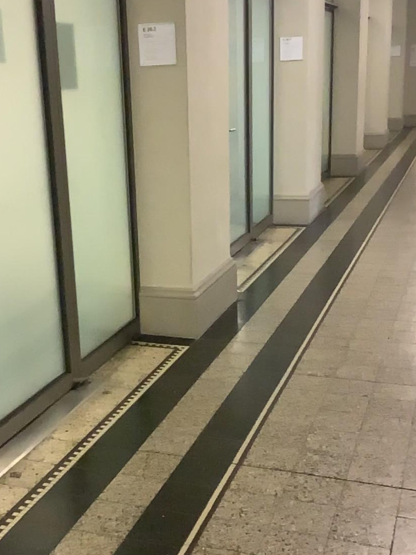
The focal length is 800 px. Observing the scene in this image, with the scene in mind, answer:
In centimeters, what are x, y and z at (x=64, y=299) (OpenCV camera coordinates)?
(-69, 11, 386)

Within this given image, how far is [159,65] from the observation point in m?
4.32

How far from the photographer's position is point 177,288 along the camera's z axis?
15.1 feet

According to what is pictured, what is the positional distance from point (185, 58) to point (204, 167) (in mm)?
622

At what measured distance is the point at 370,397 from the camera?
376cm

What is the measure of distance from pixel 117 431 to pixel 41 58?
1669 millimetres

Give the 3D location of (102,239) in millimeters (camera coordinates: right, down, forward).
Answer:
(-582, -211, 4402)

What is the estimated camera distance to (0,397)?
338 cm

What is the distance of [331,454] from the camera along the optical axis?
3.22 m

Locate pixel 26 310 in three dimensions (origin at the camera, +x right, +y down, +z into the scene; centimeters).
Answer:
(-81, 15, 356)

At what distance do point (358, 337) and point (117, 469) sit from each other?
1908 millimetres

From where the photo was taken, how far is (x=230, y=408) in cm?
367

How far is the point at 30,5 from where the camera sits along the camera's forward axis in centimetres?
345

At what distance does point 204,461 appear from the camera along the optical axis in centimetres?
318

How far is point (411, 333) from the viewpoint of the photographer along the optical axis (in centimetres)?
461
